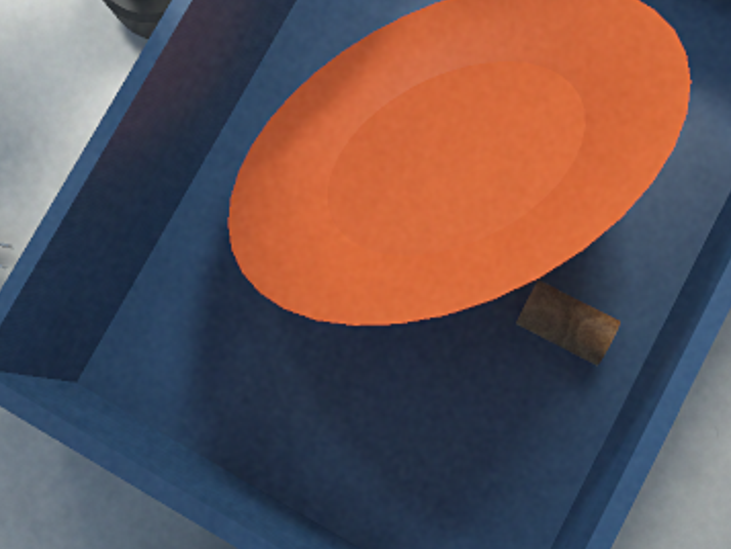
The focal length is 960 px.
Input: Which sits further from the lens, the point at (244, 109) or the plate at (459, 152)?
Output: the point at (244, 109)
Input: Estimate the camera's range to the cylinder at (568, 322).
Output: about 51.5 cm
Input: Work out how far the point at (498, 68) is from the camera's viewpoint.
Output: about 53.1 cm
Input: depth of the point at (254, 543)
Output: about 42.6 cm
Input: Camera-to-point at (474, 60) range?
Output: about 54.4 cm
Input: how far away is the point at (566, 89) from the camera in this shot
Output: about 49.5 cm
